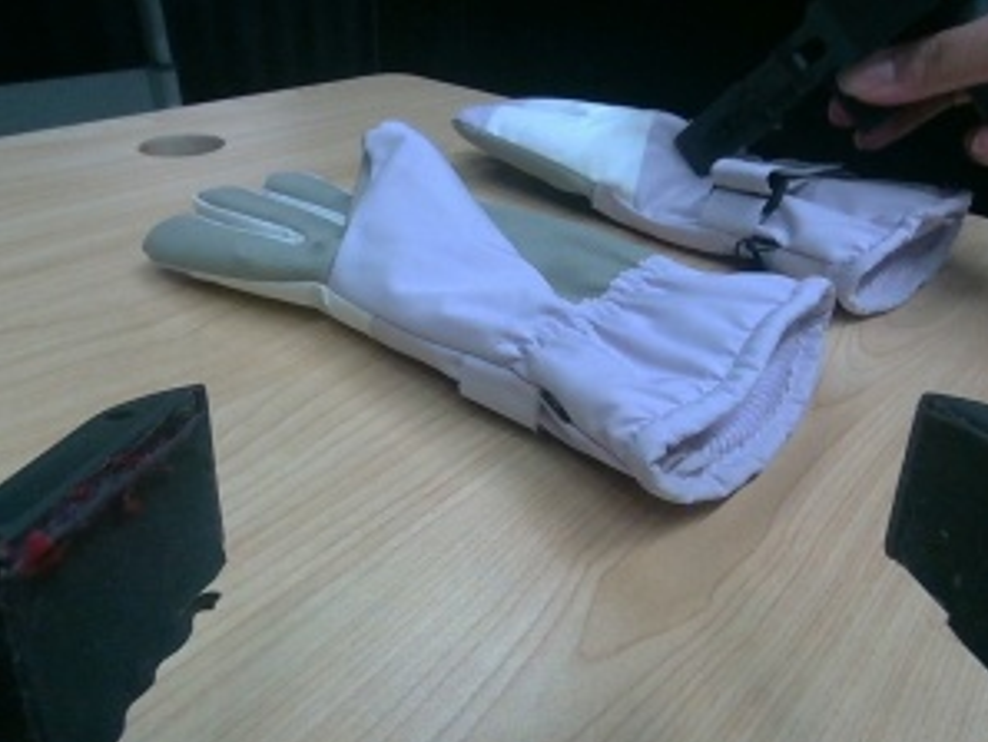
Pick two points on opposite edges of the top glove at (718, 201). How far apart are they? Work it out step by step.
Real span: about 24.4 cm
Endpoints: (459, 132), (939, 261)
Apparent span = sqrt((939 - 459)^2 + (261 - 132)^2) = 497 px
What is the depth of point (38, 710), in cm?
6.1
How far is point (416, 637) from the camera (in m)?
0.15
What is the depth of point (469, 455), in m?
0.21
